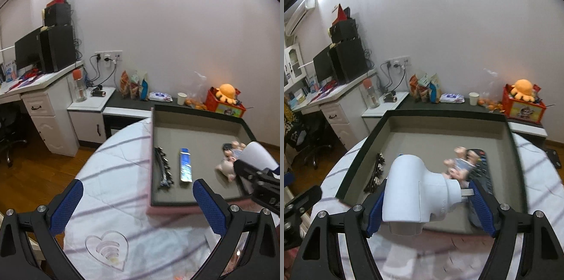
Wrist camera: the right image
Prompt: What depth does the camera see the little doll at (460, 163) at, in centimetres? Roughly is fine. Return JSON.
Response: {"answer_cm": 18}

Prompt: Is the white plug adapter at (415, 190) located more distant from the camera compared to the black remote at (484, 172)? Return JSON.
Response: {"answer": false}

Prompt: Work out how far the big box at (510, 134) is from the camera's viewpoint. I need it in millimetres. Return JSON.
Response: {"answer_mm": 218}

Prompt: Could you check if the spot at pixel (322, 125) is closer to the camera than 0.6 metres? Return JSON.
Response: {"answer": false}

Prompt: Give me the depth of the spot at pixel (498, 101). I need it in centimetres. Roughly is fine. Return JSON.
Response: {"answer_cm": 97}

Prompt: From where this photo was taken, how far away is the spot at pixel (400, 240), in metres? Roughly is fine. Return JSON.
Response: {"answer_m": 0.16}

